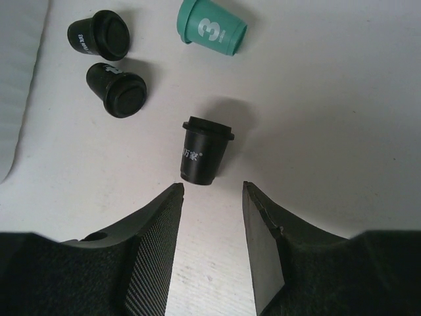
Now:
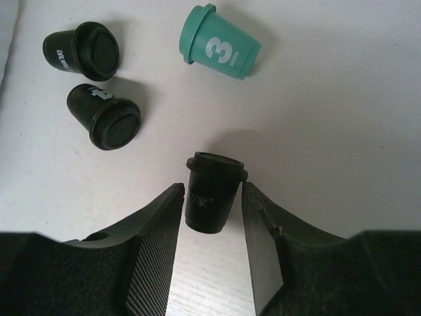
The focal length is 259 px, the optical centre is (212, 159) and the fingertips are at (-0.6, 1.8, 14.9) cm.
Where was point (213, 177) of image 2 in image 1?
[201, 133]
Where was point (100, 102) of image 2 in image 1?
[112, 76]
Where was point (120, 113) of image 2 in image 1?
[128, 84]
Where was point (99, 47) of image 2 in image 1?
[112, 30]
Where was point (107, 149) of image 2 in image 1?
[118, 117]
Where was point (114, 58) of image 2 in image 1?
[124, 40]
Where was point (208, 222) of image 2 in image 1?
[198, 173]
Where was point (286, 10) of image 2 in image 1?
out of view
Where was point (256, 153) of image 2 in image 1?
[243, 120]
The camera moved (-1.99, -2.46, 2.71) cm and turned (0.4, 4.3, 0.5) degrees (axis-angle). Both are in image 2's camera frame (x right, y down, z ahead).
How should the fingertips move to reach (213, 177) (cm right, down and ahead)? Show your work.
Same point in image 1: (201, 133)
Lens distortion: small
Without the rotation = (201, 133) rotated by (-0.4, -4.3, -0.5) degrees = (181, 135)
Disparity in y = 135 - 177 = -42 px
Pixels from centre = 135 - 159 = -24 px
Depth = (focal length * move down - pixels from centre * move ahead) / disparity = (259 * (-2.46) - (-24) * 2.71) / (-42) = (-637.14 - (-65.04)) / (-42) = -572.1 / (-42) = 13.6 cm
Right of the camera = (x - centre x) * depth / focal length = (213 - 212) * 13.6 / 259 = 0.1 cm
Down from the camera = (y - centre y) * depth / focal length = (177 - 159) * 13.6 / 259 = 0.9 cm
Offset = (right, down, depth) - fingertips = (0.1, 0.9, 13.6) - (-0.6, 1.8, 14.9) = (0.7, -0.9, -1.3) cm
Between the fingers? maybe
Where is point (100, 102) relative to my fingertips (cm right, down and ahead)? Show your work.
Same point in image 1: (112, 76)
Lens distortion: small
Without the rotation = (112, 76) rotated by (-0.4, -4.3, -0.5) degrees = (88, 76)
Disparity in y = 76 - 102 = -26 px
Pixels from centre = 76 - 159 = -83 px
Depth = (focal length * move down - pixels from centre * move ahead) / disparity = (259 * (-2.46) - (-83) * 2.71) / (-26) = (-637.14 - (-224.93)) / (-26) = -412.21 / (-26) = 15.9 cm
Right of the camera = (x - centre x) * depth / focal length = (100 - 212) * 15.9 / 259 = -6.9 cm
Down from the camera = (y - centre y) * depth / focal length = (102 - 159) * 15.9 / 259 = -3.5 cm
Offset = (right, down, depth) - fingertips = (-6.9, -3.5, 15.9) - (-0.6, 1.8, 14.9) = (-6.3, -5.3, 1.0) cm
Between the fingers? no
